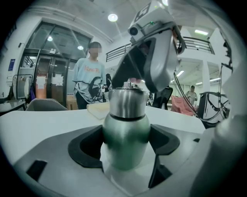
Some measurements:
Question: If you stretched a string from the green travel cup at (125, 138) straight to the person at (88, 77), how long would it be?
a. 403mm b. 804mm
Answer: b

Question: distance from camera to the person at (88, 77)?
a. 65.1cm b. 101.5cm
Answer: a

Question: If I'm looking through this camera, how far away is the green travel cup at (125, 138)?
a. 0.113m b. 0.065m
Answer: b

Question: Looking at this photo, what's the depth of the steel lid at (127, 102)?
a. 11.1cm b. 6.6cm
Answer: b

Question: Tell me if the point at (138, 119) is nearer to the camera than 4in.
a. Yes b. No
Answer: a

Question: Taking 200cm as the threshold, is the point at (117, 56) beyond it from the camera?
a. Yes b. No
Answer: a

